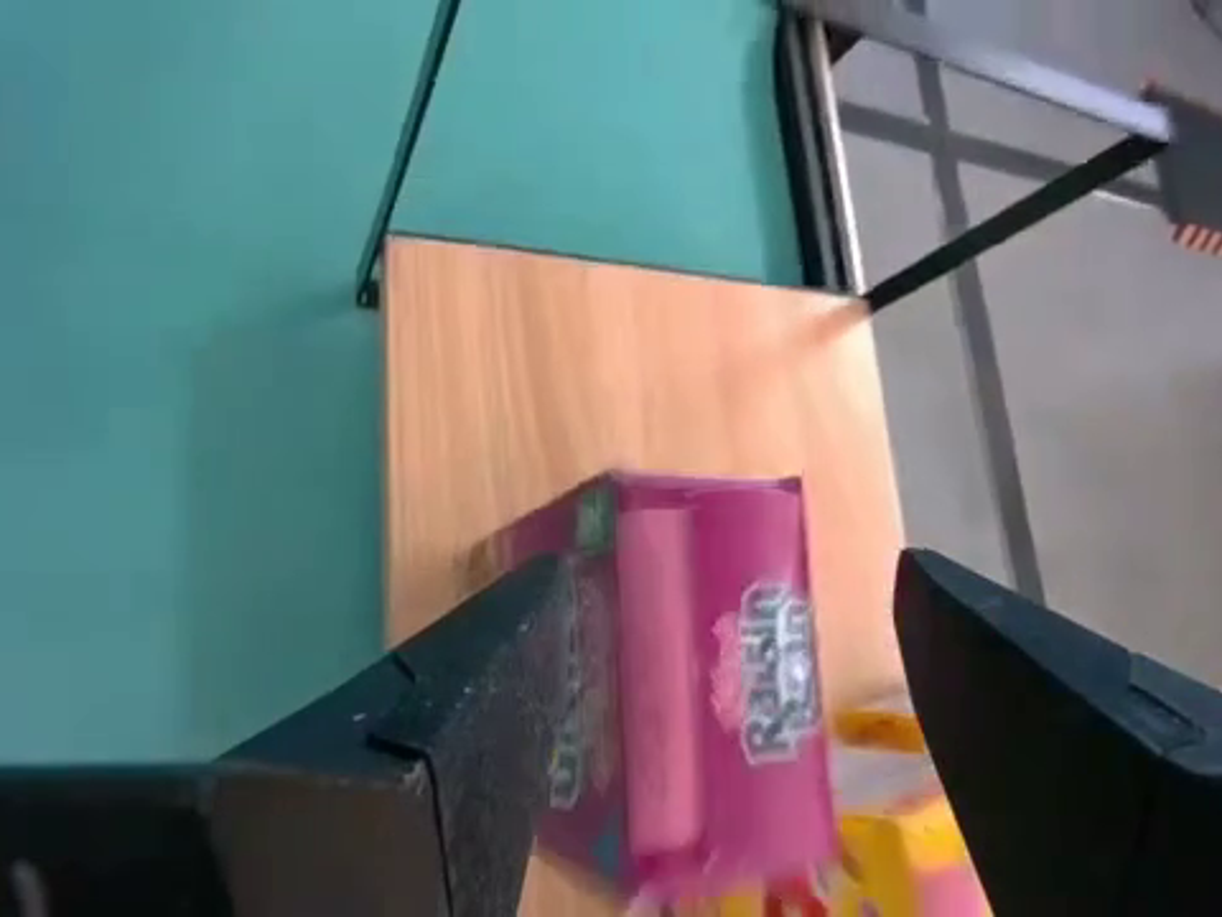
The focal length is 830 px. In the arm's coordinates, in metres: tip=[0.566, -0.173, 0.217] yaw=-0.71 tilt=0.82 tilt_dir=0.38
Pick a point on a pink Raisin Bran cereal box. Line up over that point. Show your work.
Pink Raisin Bran cereal box: pixel (688, 813)
Spot straight below the gripper: (653, 625)
Gap right in the picture ≈ 0.007 m
Gap up in the picture ≈ -0.030 m
Picture right, in the arm's axes = (cos(yaw), sin(yaw)) = (cos(-0.71), sin(-0.71)) = (0.758, -0.652)
Picture up, in the arm's axes = (-sin(yaw), cos(yaw)) = (0.652, 0.758)
Move = gap right · picture right + gap up · picture up = 0.007 · (0.758, -0.652) + (-0.030) · (0.652, 0.758) = (-0.014, -0.027) m
Goal = tip + move = (0.566, -0.173) + (-0.014, -0.027) = (0.552, -0.200) m
Distance to move = √((-0.014)² + (-0.027)²) = 0.030 m
Lined up before the move (within 0.02 m)? 0.030 ≥ 0.02, so no
